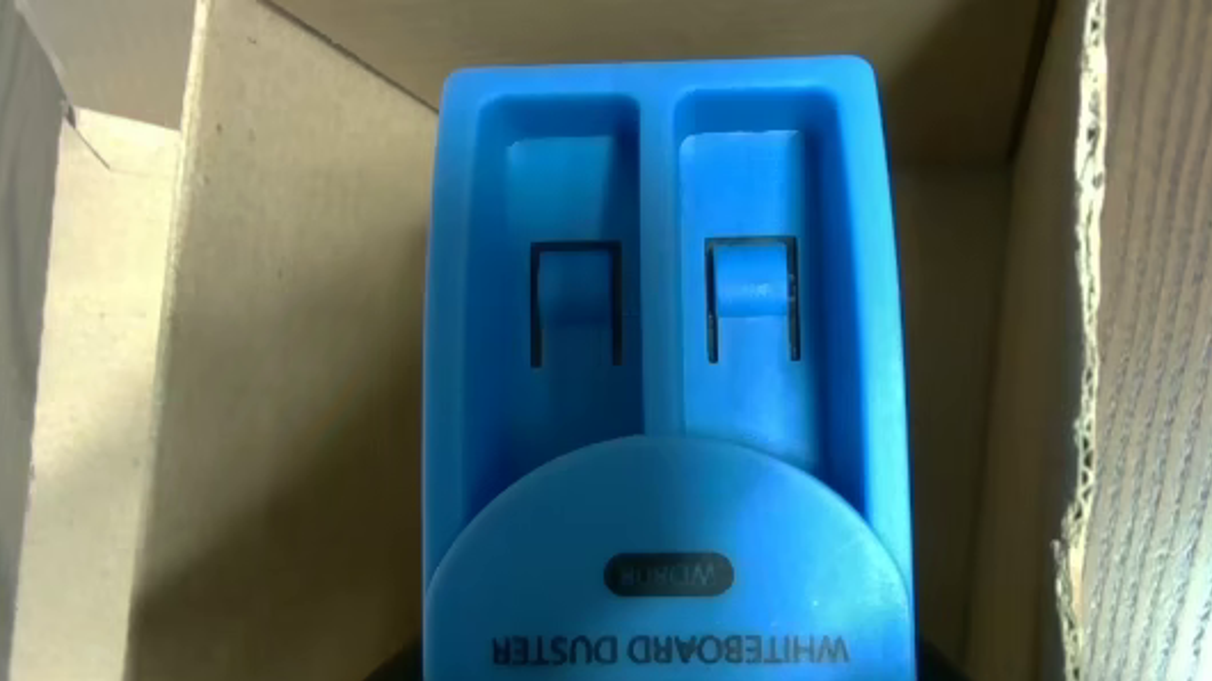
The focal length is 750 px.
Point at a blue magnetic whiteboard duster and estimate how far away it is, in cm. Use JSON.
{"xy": [671, 663], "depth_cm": 7.4}
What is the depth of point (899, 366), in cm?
8.0
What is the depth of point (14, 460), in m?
0.295
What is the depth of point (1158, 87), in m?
0.162
